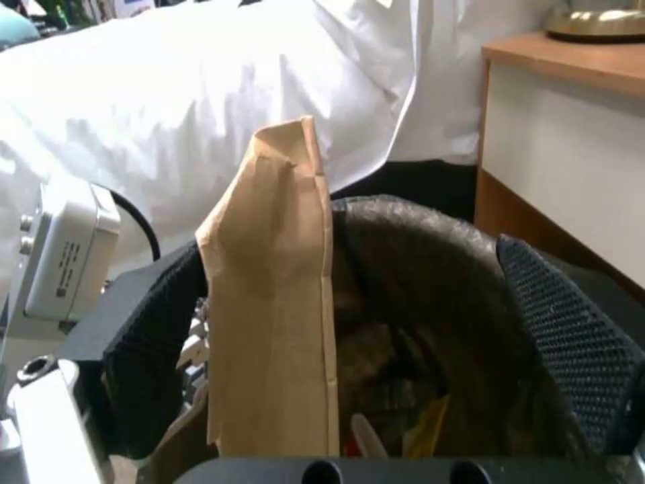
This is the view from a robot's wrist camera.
Q1. If I'm looking through this camera, how far away is point (53, 156), in cm? Answer in a sentence.
A1. That's 49.4 centimeters.

Q2. If I'm looking through this camera, how far away is point (628, 31), in cm? Answer in a sentence.
A2. That's 37.2 centimeters.

Q3. If I'm looking through this camera, how far away is point (496, 208), in cm? Answer in a sentence.
A3. That's 61.9 centimeters.

Q4. If I'm looking through this camera, how far away is point (381, 35), in cm? Answer in a sentence.
A4. That's 42.2 centimeters.

Q5. If I'm looking through this camera, how far away is point (62, 146), in cm? Answer in a sentence.
A5. That's 49.2 centimeters.

